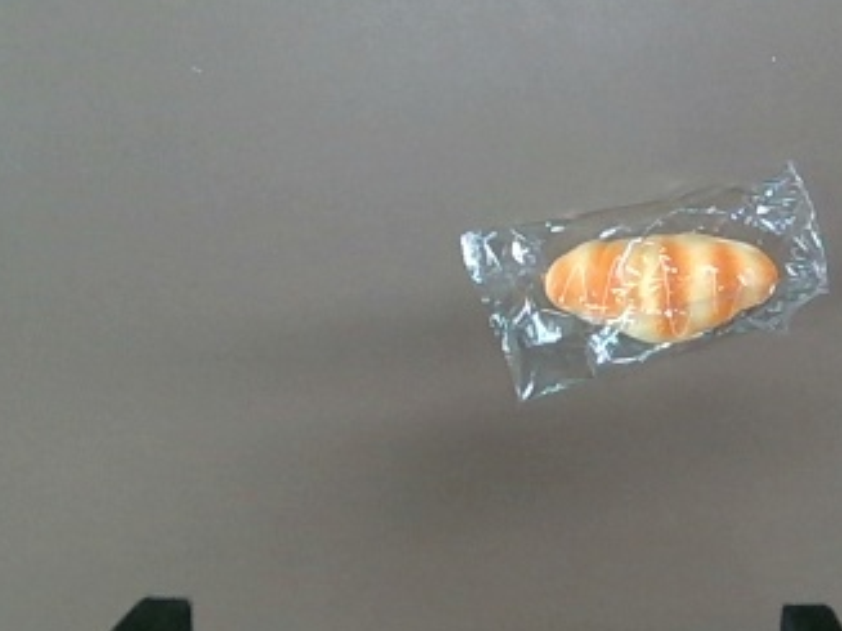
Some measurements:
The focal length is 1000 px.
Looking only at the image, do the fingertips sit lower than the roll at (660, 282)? Yes
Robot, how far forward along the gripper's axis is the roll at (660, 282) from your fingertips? Approximately 395 mm
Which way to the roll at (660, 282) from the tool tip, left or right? Right
